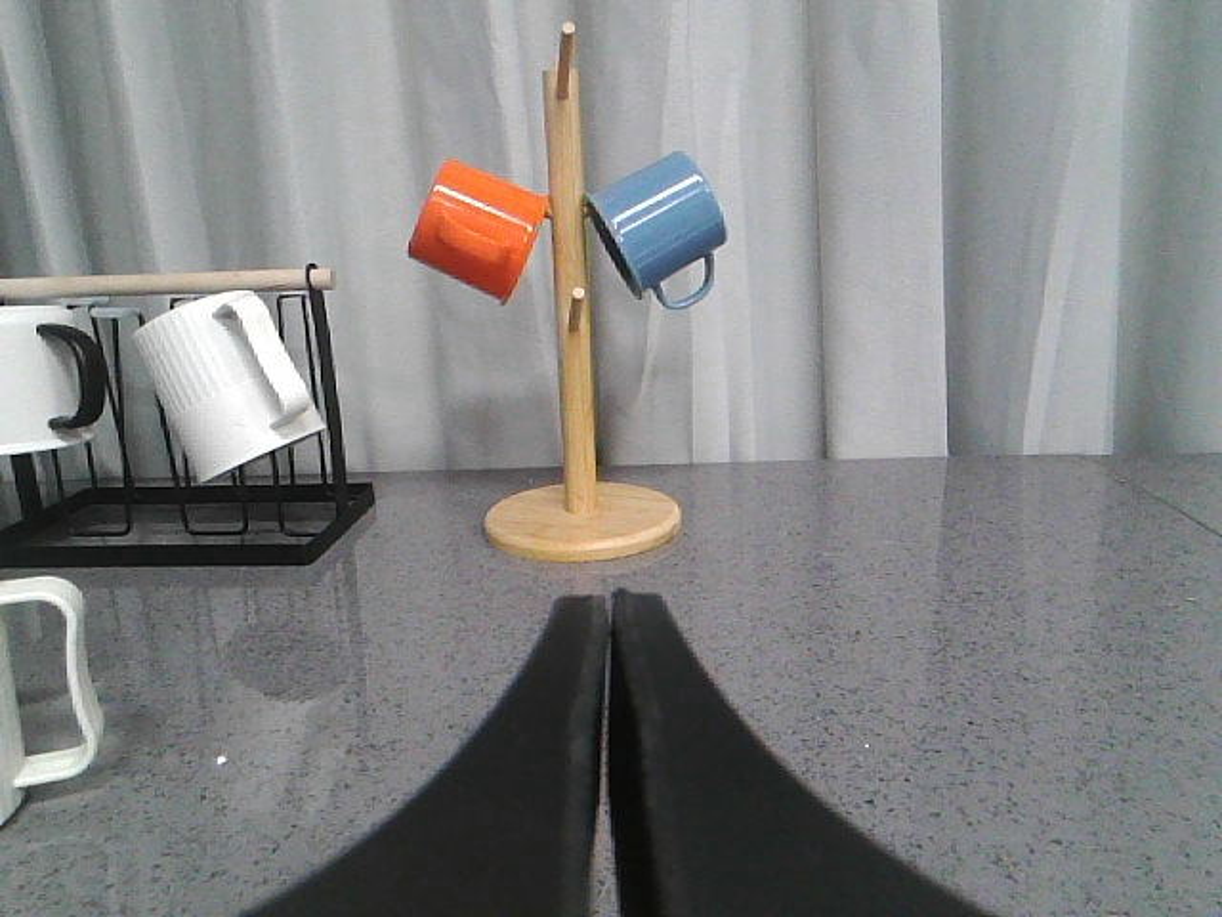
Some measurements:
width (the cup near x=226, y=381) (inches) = 3.0
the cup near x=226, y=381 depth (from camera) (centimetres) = 56.3
